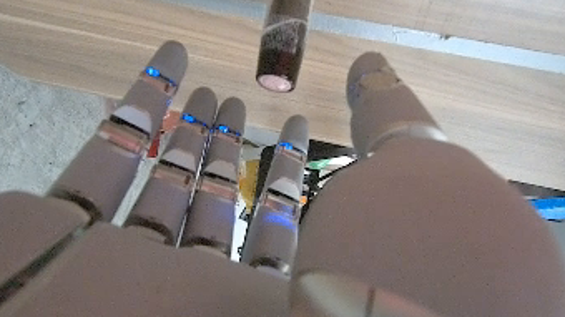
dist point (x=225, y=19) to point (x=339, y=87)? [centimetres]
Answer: Straight line: 11.6 centimetres.
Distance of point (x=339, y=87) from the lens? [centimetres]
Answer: That's 32.5 centimetres.
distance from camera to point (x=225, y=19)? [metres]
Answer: That's 0.262 metres.
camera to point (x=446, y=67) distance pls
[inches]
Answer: The camera is 10.5 inches from point (x=446, y=67).
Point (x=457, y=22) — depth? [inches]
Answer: Point (x=457, y=22) sits about 8.6 inches away.
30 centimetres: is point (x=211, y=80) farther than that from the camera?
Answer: yep
